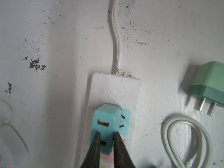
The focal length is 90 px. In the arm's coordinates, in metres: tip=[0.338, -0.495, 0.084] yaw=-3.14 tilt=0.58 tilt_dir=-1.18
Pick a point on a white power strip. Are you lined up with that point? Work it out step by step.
White power strip: at (117, 90)
Spot straight below the gripper: (106, 136)
Offset right in the picture ≈ 0.006 m
Offset up in the picture ≈ 0.042 m
Picture right, in the arm's axes = (cos(yaw), sin(yaw)) = (cos(-3.14), sin(-3.14)) = (-1.000, -0.002)
Picture up, in the arm's axes = (-sin(yaw), cos(yaw)) = (0.002, -1.000)
Move = offset right * picture right + offset up * picture up = 0.006 * (-1.000, -0.002) + 0.042 * (0.002, -1.000) = (-0.006, -0.042) m
Target = tip + move = (0.338, -0.495) + (-0.006, -0.042) = (0.332, -0.537) m
Distance to move = sqrt((-0.006)^2 + (-0.042)^2) = 0.042 m
Lined up (within 0.02 m)? 0.042 >= 0.02, so no
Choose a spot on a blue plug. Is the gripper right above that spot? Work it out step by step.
Blue plug: at (107, 116)
Spot straight below the gripper: (106, 136)
Offset right in the picture ≈ 0.001 m
Offset up in the picture ≈ 0.018 m
Picture right, in the arm's axes = (cos(yaw), sin(yaw)) = (cos(-3.14), sin(-3.14)) = (-1.000, -0.002)
Picture up, in the arm's axes = (-sin(yaw), cos(yaw)) = (0.002, -1.000)
Move = offset right * picture right + offset up * picture up = 0.001 * (-1.000, -0.002) + 0.018 * (0.002, -1.000) = (-0.001, -0.018) m
Target = tip + move = (0.338, -0.495) + (-0.001, -0.018) = (0.337, -0.513) m
Distance to move = sqrt((-0.001)^2 + (-0.018)^2) = 0.018 m
Lined up (within 0.02 m)? 0.018 < 0.02, so yes
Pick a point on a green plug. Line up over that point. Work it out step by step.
Green plug: at (214, 85)
Spot straight below the gripper: (106, 136)
Offset right in the picture ≈ 0.126 m
Offset up in the picture ≈ 0.047 m
Picture right, in the arm's axes = (cos(yaw), sin(yaw)) = (cos(-3.14), sin(-3.14)) = (-1.000, -0.002)
Picture up, in the arm's axes = (-sin(yaw), cos(yaw)) = (0.002, -1.000)
Move = offset right * picture right + offset up * picture up = 0.126 * (-1.000, -0.002) + 0.047 * (0.002, -1.000) = (-0.126, -0.047) m
Target = tip + move = (0.338, -0.495) + (-0.126, -0.047) = (0.212, -0.542) m
Distance to move = sqrt((-0.126)^2 + (-0.047)^2) = 0.134 m
Already lined up (within 0.02 m)? 0.134 >= 0.02, so no
